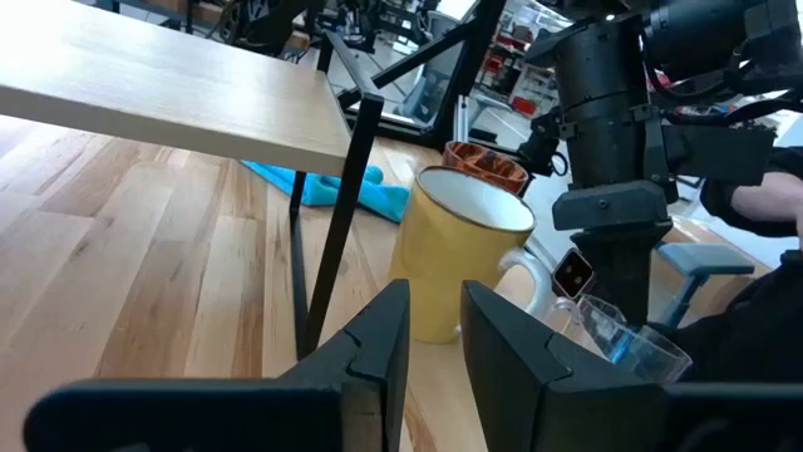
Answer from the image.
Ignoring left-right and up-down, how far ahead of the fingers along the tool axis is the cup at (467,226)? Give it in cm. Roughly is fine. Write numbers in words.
Sixteen centimetres

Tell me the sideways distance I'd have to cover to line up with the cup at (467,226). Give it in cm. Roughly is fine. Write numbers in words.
Right: three centimetres

